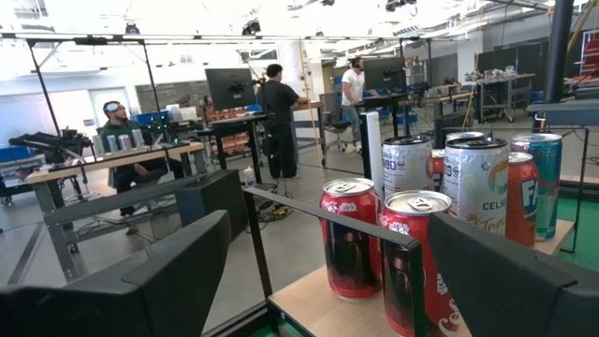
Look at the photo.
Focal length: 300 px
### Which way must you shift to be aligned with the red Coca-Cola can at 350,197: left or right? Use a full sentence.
In this image, the red Coca-Cola can at 350,197 sits on the gripper's right.

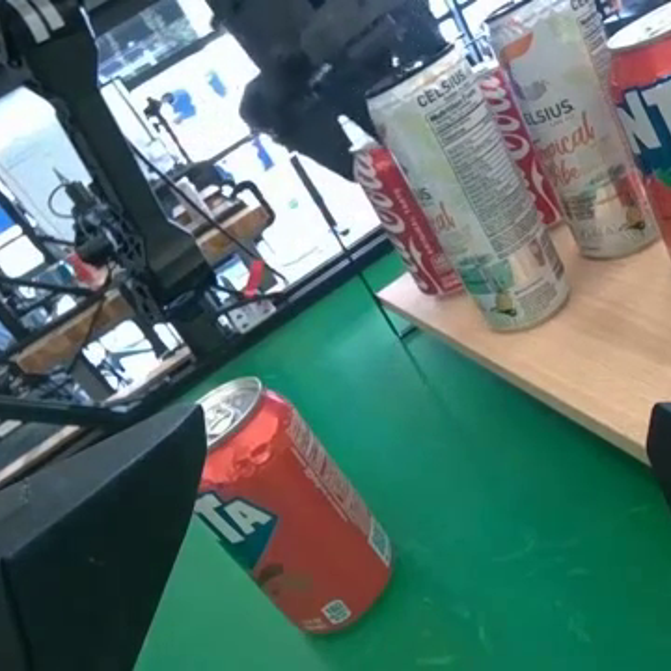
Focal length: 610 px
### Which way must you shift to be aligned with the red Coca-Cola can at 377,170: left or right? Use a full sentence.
In this image, the red Coca-Cola can at 377,170 sits on the gripper's left.

